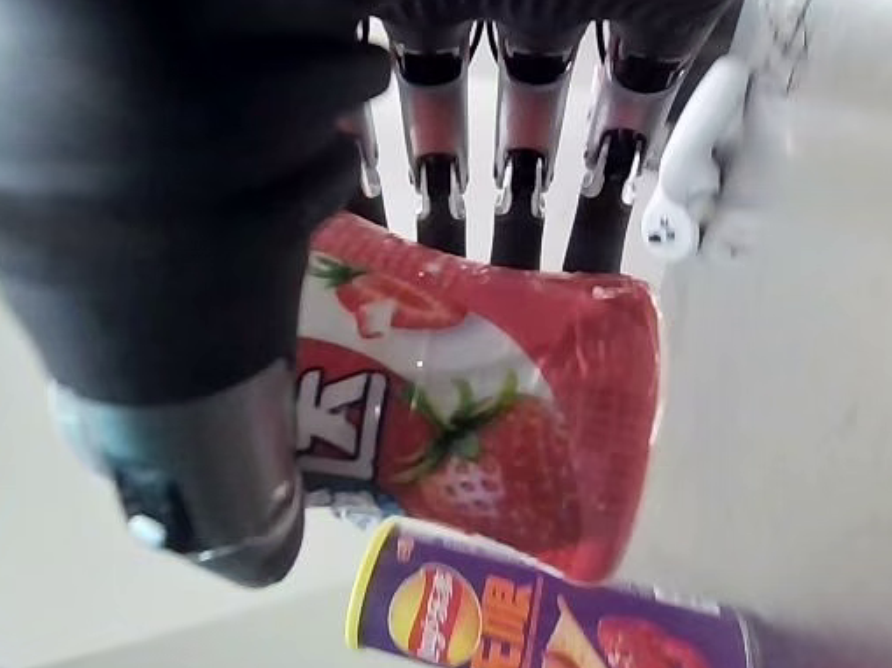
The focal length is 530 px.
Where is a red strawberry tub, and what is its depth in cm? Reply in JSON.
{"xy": [477, 397], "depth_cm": 8.8}
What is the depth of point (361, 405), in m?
0.090
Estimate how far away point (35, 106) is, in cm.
4.5
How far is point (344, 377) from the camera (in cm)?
9.1
